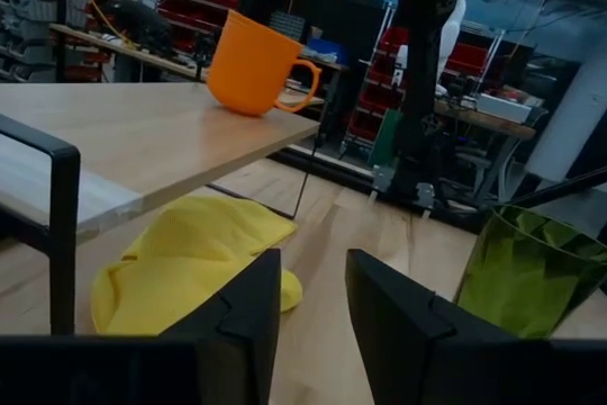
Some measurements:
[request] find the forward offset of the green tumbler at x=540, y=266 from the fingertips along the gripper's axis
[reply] 13.5 centimeters
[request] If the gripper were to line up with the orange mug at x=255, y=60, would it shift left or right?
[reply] Left
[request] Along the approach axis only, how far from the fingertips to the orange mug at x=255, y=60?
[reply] 31.9 centimeters
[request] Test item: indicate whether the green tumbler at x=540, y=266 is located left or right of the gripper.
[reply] Right
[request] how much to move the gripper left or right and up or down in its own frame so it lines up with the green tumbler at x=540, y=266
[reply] Right by 17.3 centimeters; down by 7.5 centimeters
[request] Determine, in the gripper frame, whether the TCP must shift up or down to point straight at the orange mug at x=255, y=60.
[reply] Up
